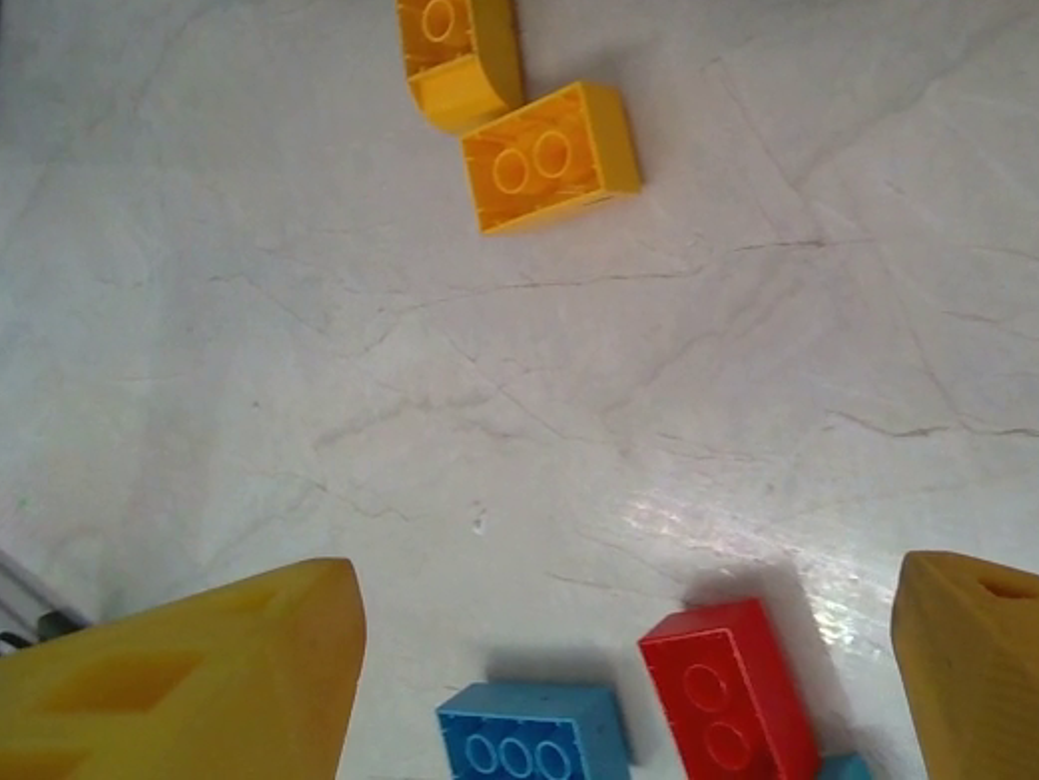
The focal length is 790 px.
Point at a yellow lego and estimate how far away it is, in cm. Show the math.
Pixel: (553, 160)
Opposite edges: (471, 185), (627, 130)
Size in pixels = √((627 - 471)² + (185 - 130)²) = 165 px
Actual size ≈ 5.1 cm
Depth = focal length · actual size / size in pixels = 790 · 5.1 / 165 = 24.4 cm
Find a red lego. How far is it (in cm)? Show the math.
Pixel: (712, 659)
Opposite edges: (670, 723), (791, 678)
Size in pixels = √((791 - 670)² + (723 - 678)²) = 129 px
Actual size ≈ 3.6 cm
Depth = focal length · actual size / size in pixels = 790 · 3.6 / 129 = 22.0 cm
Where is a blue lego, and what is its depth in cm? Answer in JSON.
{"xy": [509, 731], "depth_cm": 25.9}
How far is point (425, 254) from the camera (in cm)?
28.5
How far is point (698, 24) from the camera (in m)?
0.217
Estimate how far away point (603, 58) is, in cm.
23.5
